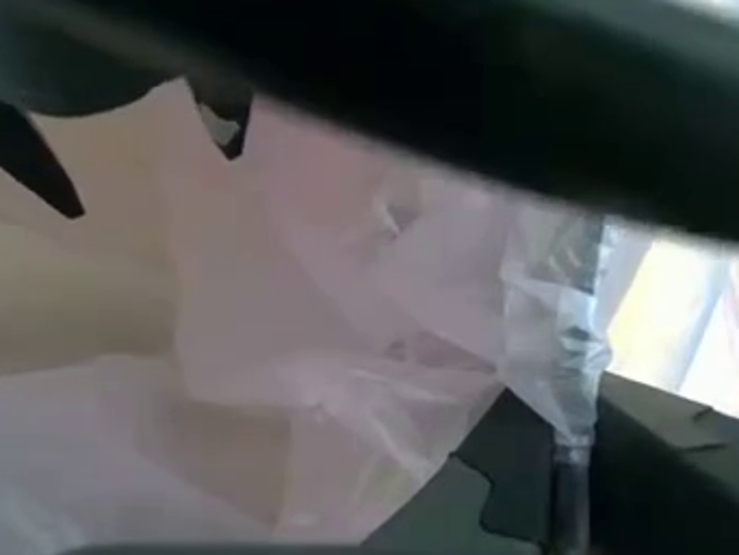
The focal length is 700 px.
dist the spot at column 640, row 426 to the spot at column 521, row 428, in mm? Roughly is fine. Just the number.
16
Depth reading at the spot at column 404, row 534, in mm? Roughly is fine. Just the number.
58
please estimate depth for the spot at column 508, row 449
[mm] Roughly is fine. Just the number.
76
